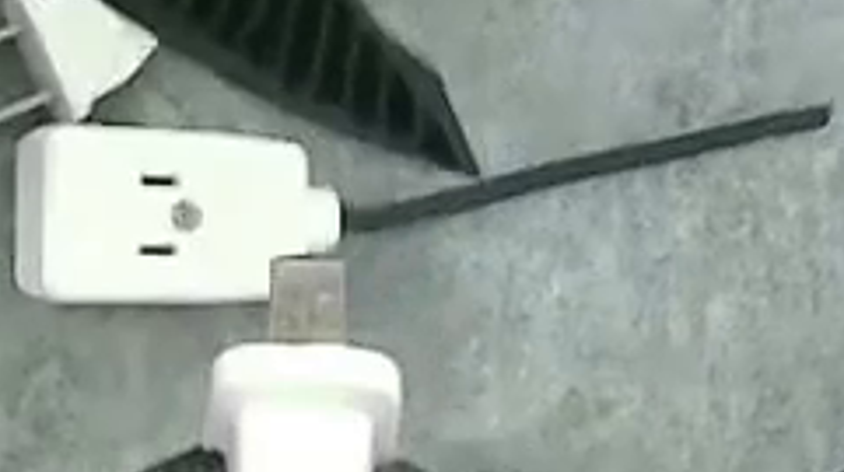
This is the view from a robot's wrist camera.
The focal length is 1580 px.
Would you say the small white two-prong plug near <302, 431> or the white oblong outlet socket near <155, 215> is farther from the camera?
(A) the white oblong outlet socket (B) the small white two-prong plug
A
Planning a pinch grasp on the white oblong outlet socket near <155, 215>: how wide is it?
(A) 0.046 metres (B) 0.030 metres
B
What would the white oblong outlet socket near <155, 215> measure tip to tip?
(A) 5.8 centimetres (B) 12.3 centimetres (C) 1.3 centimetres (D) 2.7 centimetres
A
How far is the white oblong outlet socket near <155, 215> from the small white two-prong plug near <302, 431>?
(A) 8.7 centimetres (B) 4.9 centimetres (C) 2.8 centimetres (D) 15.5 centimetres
D
